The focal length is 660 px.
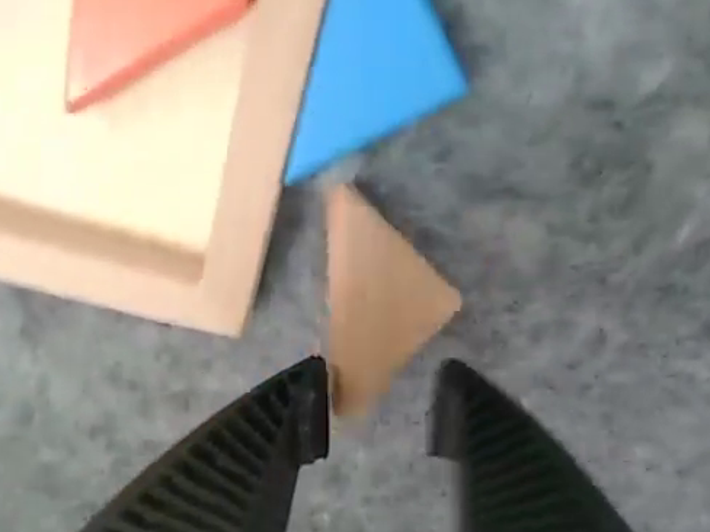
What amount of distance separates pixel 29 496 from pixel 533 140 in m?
0.143

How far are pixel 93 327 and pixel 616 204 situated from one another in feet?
0.355

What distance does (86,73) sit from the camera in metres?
0.110

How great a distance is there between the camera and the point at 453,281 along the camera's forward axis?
132mm

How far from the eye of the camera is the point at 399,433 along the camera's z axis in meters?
0.150

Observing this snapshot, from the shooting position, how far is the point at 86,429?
0.501 feet

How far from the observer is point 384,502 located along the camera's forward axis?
15.9 cm

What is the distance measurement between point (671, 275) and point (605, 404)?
33mm

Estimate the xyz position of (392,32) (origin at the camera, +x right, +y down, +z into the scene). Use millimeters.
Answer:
(6, -37, 105)

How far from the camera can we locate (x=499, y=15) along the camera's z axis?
110 millimetres

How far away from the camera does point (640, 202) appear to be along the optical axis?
12.3cm

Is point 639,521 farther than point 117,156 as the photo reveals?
Yes

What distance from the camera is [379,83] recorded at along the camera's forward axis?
108 millimetres

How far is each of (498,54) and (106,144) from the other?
0.072 metres

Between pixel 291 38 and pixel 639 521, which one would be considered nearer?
pixel 291 38

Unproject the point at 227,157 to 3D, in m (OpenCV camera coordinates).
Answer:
(-0.022, -0.019, 0.116)

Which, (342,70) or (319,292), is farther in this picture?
(319,292)

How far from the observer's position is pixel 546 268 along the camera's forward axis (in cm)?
13.0

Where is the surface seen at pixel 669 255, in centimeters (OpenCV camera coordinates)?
(6.1, -0.2, 12.8)

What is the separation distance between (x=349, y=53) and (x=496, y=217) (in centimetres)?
4.2

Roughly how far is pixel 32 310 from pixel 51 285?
0.052 ft
